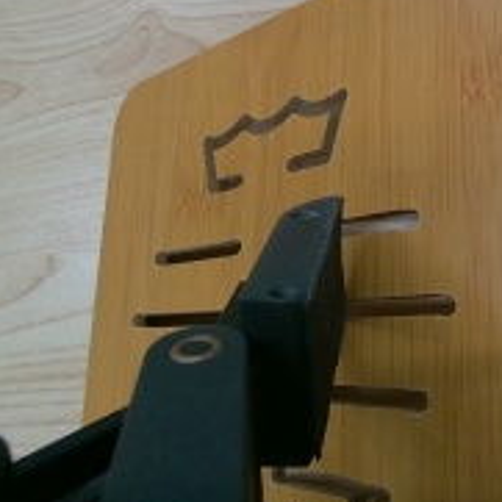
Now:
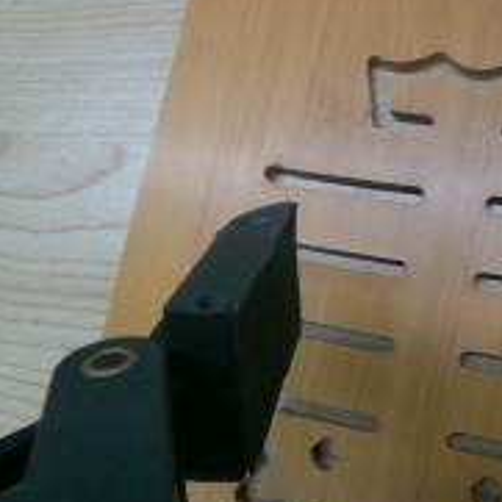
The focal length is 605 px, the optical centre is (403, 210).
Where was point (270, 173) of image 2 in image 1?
[157, 259]
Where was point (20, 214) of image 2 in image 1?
out of view
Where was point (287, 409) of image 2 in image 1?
hidden
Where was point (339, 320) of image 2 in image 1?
hidden
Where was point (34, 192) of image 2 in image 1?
out of view
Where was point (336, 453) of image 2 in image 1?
hidden
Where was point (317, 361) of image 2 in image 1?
hidden
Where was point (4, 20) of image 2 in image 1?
out of view
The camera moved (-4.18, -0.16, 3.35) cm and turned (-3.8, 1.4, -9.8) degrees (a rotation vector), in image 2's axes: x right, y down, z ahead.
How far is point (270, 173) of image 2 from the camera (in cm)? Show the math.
In image 1: (157, 259)
Lens distortion: small
Without the rotation = (157, 259) rotated by (3.8, -1.4, 9.8) degrees = (138, 175)
Parallax in x = 138 - 270 = -132 px
Pixels from centre = 138 - 403 = -265 px
Depth = (focal length * move right - pixels from centre * move ahead) / parallax = (605 * (-4.18) - (-265) * 3.35) / (-132) = (-2528.9 - (-887.75)) / (-132) = -1641.15 / (-132) = 12.4 cm
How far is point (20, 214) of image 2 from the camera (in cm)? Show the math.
In image 1: out of view, so can't triangulate
Depth by eye ≈ 14.4 cm
